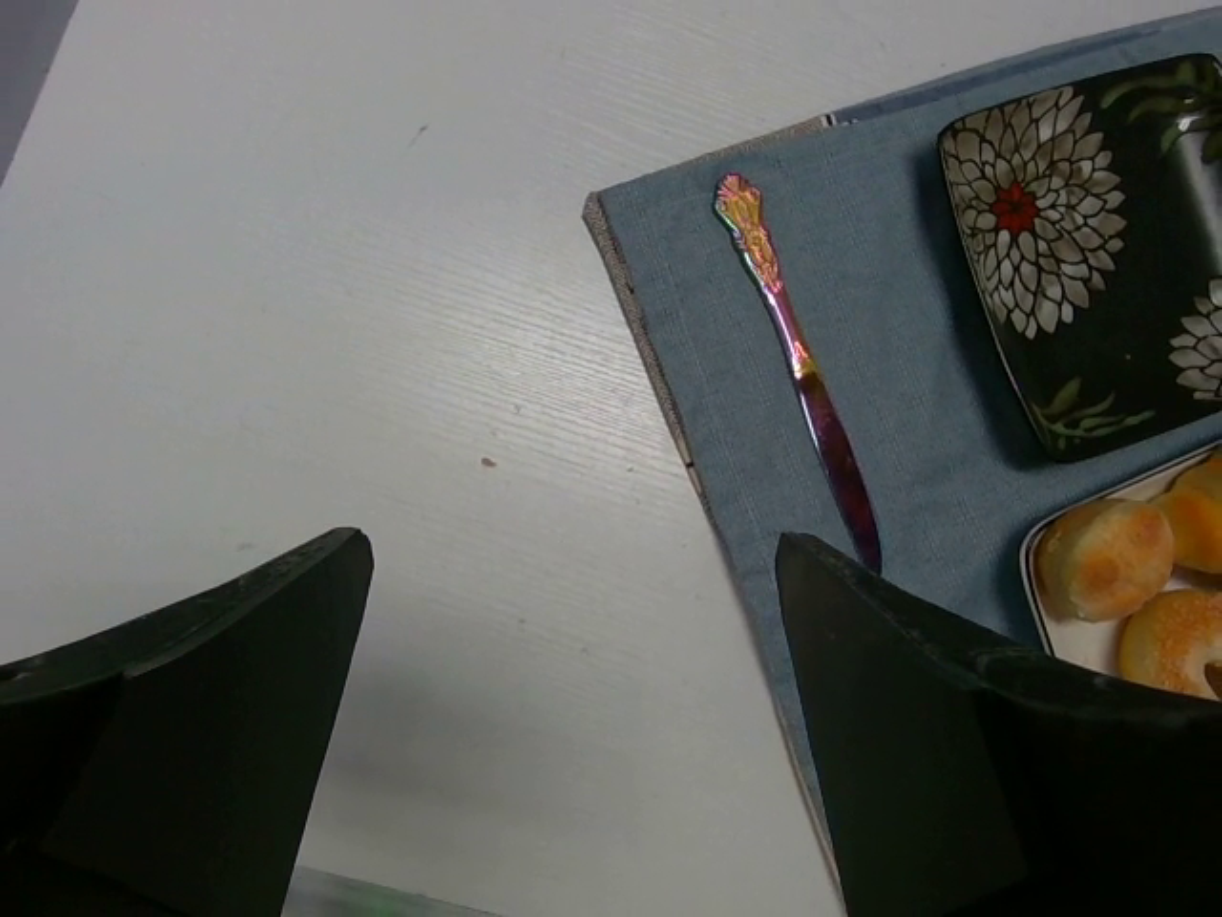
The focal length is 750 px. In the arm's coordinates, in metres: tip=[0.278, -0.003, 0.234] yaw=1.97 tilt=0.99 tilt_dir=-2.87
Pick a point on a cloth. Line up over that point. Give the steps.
Cloth: at (961, 478)
Spot straight below the gripper: (499, 542)
Error right in the image ≈ 0.247 m
Error up in the image ≈ 0.036 m
Image right, in the arm's axes = (cos(yaw), sin(yaw)) = (cos(1.97), sin(1.97)) = (-0.389, 0.921)
Image up, in the arm's axes = (-sin(yaw), cos(yaw)) = (-0.921, -0.389)
Move = error right × image right + error up × image up = 0.247 × (-0.389, 0.921) + 0.036 × (-0.921, -0.389) = (-0.129, 0.213) m
Target = tip + move = (0.278, -0.003) + (-0.129, 0.213) = (0.149, 0.210) m
Length of the move = √((-0.129)² + 0.213²) = 0.249 m
Already lined up (within 0.02 m)? 0.249 ≥ 0.02, so no
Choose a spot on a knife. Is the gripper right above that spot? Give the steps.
Knife: at (736, 201)
Spot straight below the gripper: (499, 542)
Error right in the image ≈ 0.120 m
Error up in the image ≈ 0.178 m
Image right, in the arm's axes = (cos(yaw), sin(yaw)) = (cos(1.97), sin(1.97)) = (-0.389, 0.921)
Image up, in the arm's axes = (-sin(yaw), cos(yaw)) = (-0.921, -0.389)
Move = error right × image right + error up × image up = 0.120 × (-0.389, 0.921) + 0.178 × (-0.921, -0.389) = (-0.211, 0.041) m
Target = tip + move = (0.278, -0.003) + (-0.211, 0.041) = (0.067, 0.038) m
Length of the move = √((-0.211)² + 0.041²) = 0.215 m
Lined up (within 0.02 m)? 0.215 ≥ 0.02, so no
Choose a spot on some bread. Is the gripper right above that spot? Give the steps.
Bread: at (1104, 558)
Spot straight below the gripper: (499, 542)
Error right in the image ≈ 0.282 m
Error up in the image ≈ -0.006 m
Image right, in the arm's axes = (cos(yaw), sin(yaw)) = (cos(1.97), sin(1.97)) = (-0.389, 0.921)
Image up, in the arm's axes = (-sin(yaw), cos(yaw)) = (-0.921, -0.389)
Move = error right × image right + error up × image up = 0.282 × (-0.389, 0.921) + (-0.006) × (-0.921, -0.389) = (-0.104, 0.262) m
Target = tip + move = (0.278, -0.003) + (-0.104, 0.262) = (0.174, 0.259) m
Length of the move = √((-0.104)² + 0.262²) = 0.282 m
Lined up (within 0.02 m)? 0.282 ≥ 0.02, so no
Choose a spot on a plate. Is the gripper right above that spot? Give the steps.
Plate: at (1083, 186)
Spot straight below the gripper: (499, 542)
Error right in the image ≈ 0.323 m
Error up in the image ≈ 0.201 m
Image right, in the arm's axes = (cos(yaw), sin(yaw)) = (cos(1.97), sin(1.97)) = (-0.389, 0.921)
Image up, in the arm's axes = (-sin(yaw), cos(yaw)) = (-0.921, -0.389)
Move = error right × image right + error up × image up = 0.323 × (-0.389, 0.921) + 0.201 × (-0.921, -0.389) = (-0.311, 0.219) m
Target = tip + move = (0.278, -0.003) + (-0.311, 0.219) = (-0.033, 0.216) m
Length of the move = √((-0.311)² + 0.219²) = 0.380 m
Lined up (within 0.02 m)? 0.380 ≥ 0.02, so no
